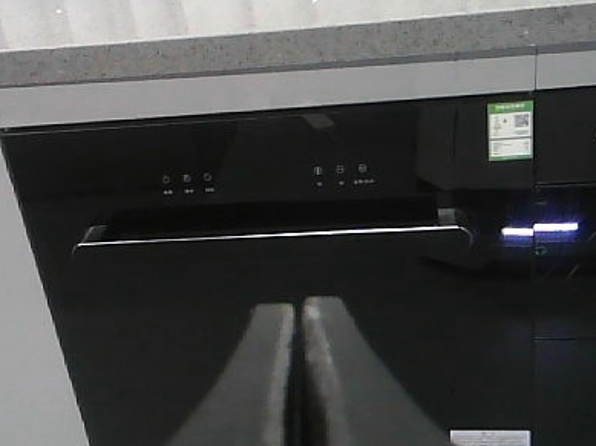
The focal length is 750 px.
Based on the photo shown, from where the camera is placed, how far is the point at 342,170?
33.19 inches

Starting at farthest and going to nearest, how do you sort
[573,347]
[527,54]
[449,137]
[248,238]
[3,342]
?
[3,342] → [573,347] → [248,238] → [449,137] → [527,54]

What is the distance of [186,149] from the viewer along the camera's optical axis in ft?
2.779

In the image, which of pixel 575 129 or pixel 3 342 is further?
pixel 3 342

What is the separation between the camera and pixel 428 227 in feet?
2.743

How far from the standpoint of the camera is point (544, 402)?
97.5cm

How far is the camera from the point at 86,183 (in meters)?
0.880

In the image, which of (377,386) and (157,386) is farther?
(157,386)

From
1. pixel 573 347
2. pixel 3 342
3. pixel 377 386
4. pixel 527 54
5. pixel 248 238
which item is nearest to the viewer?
pixel 377 386

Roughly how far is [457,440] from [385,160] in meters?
0.410

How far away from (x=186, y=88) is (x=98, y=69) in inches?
3.72

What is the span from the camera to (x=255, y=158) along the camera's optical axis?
2.773 ft

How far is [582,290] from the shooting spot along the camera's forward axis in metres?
0.888

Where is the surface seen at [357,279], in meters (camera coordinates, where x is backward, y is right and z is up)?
(-0.907, 0.070, -0.066)

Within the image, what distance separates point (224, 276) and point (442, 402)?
32.2cm

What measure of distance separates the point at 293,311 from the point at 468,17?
2.206 ft

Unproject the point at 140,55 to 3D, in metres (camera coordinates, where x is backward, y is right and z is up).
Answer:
(-0.792, -0.166, 0.175)

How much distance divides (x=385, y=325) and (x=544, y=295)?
188 millimetres

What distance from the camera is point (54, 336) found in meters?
0.991

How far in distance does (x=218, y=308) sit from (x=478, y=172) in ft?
1.160

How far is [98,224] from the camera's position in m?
0.905

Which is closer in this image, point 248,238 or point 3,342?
point 248,238

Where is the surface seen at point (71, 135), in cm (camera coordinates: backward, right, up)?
(-85.1, -25.4, 9.8)
